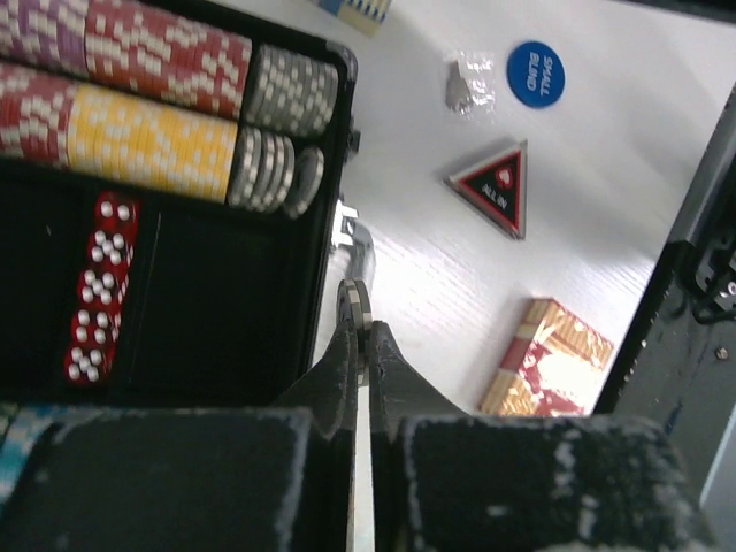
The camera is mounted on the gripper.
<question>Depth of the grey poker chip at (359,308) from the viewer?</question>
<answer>Seen from the camera, the grey poker chip at (359,308) lies at a depth of 14.8 cm.</answer>
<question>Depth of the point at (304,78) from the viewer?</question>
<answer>Seen from the camera, the point at (304,78) lies at a depth of 22.1 cm.</answer>
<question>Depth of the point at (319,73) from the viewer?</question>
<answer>Seen from the camera, the point at (319,73) lies at a depth of 22.6 cm.</answer>
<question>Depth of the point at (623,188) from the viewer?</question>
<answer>Seen from the camera, the point at (623,188) lies at a depth of 35.4 cm.</answer>
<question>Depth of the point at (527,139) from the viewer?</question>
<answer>Seen from the camera, the point at (527,139) lies at a depth of 32.2 cm.</answer>
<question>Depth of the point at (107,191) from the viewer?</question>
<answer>Seen from the camera, the point at (107,191) lies at a depth of 20.9 cm.</answer>
